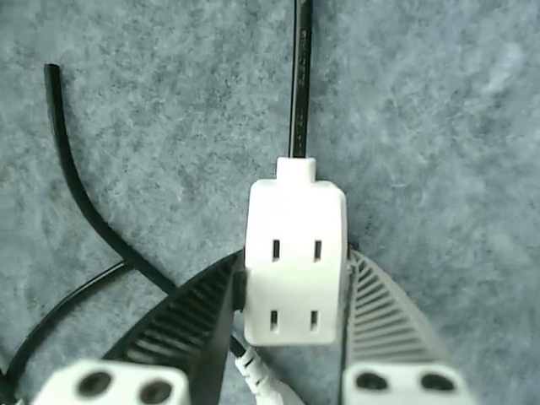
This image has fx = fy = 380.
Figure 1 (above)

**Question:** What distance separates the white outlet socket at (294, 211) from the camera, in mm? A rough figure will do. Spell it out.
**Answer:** One hundred eleven millimetres

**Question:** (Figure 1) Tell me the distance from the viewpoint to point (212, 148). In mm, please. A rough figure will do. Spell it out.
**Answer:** One hundred twenty-nine millimetres

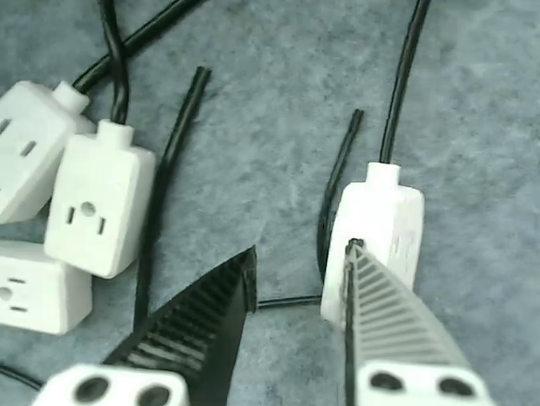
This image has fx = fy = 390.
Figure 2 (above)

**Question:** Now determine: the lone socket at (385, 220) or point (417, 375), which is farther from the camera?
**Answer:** The lone socket at (385, 220)

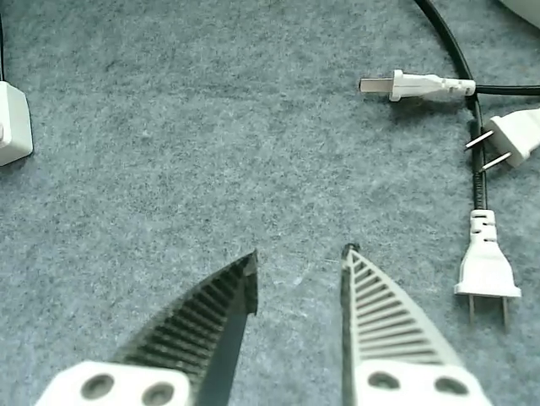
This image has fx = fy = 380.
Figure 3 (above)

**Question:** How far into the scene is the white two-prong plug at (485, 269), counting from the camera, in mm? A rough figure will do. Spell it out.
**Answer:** One hundred sixty-two millimetres

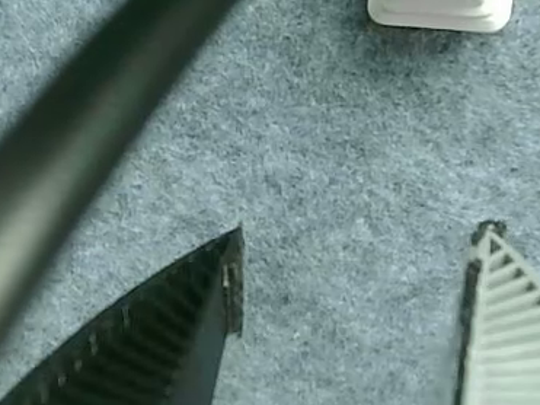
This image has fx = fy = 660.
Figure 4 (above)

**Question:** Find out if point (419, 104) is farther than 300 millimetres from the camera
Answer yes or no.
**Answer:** No

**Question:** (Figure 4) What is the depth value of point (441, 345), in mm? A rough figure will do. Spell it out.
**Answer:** One hundred seventy-three millimetres

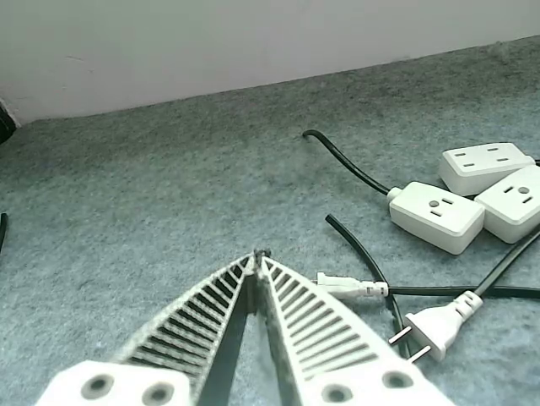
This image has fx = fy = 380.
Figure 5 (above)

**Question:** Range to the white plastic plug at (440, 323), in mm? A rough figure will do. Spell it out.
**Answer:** One hundred eighty-seven millimetres

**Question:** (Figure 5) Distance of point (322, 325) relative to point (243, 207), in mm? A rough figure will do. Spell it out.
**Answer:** Two hundred ten millimetres

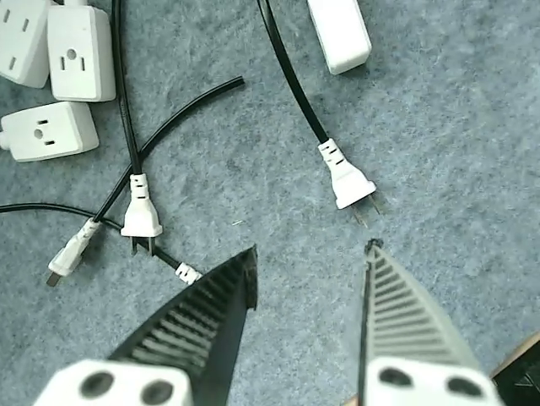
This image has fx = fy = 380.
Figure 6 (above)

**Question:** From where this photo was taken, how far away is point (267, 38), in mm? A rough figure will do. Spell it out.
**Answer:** Two hundred twelve millimetres

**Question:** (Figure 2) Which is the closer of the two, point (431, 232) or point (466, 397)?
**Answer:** Point (466, 397)

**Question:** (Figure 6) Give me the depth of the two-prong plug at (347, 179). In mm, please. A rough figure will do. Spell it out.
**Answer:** Two hundred sixteen millimetres

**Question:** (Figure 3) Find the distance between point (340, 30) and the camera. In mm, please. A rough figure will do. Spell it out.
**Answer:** Two hundred fifteen millimetres

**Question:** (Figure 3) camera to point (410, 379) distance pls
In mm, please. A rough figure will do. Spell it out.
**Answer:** Seventy-four millimetres

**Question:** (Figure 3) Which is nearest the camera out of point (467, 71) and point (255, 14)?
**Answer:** Point (467, 71)

